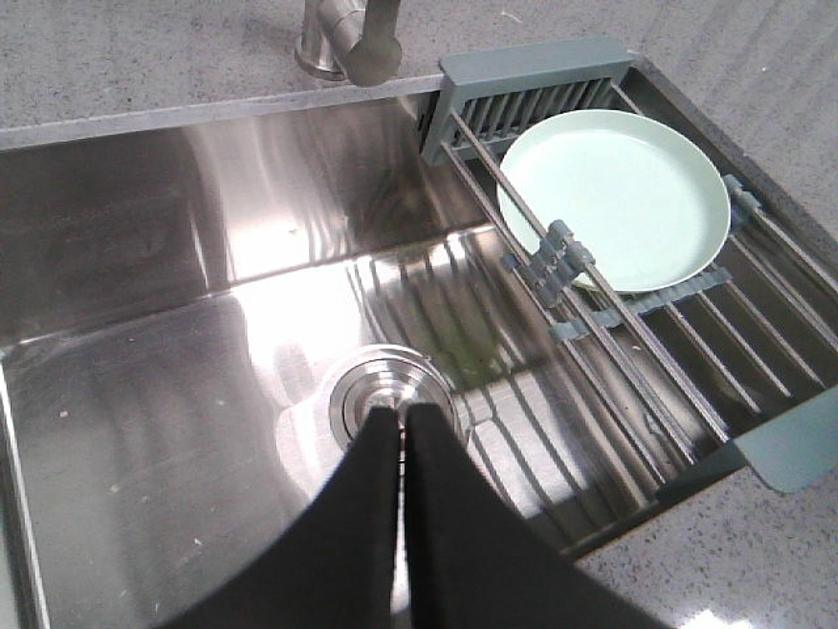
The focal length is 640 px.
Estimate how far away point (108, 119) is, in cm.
42.1
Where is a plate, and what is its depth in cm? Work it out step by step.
Location: (638, 193)
Edges: (547, 119), (706, 264)
Apparent span = √((706 - 547)² + (264 - 119)²) = 215 px
Real span ≈ 18.1 cm
Distance = focal length · real span / apparent span = 640 · 18.1 / 215 = 53.9 cm
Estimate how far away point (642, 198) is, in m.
0.56
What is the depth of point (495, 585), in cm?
6.4
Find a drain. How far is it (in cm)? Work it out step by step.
Location: (390, 376)
Edges: (330, 399), (448, 390)
Apparent span = √((448 - 330)² + (399 - 390)²) = 118 px
Real span ≈ 10.9 cm
Distance = focal length · real span / apparent span = 640 · 10.9 / 118 = 59.1 cm
